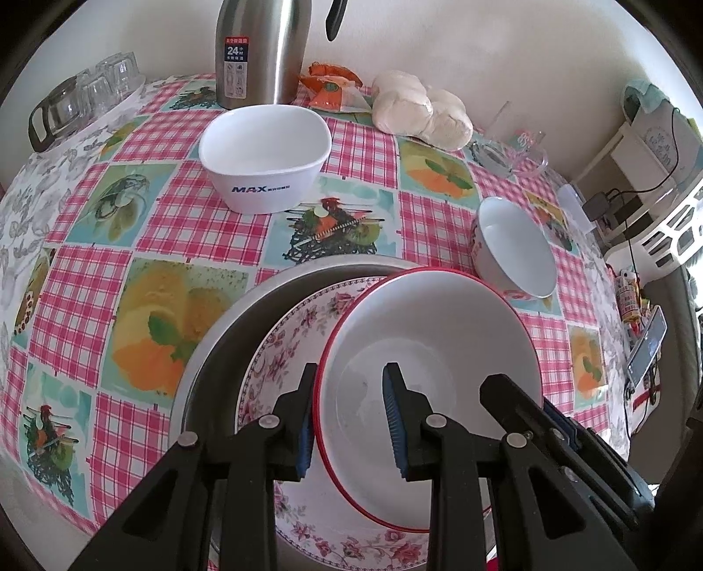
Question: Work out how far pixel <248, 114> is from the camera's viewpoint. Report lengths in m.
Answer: 0.198 m

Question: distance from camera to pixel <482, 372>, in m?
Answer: 0.140 m

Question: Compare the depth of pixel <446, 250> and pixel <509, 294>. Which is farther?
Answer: Pixel <446, 250>

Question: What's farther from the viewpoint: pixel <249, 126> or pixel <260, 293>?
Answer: Pixel <249, 126>

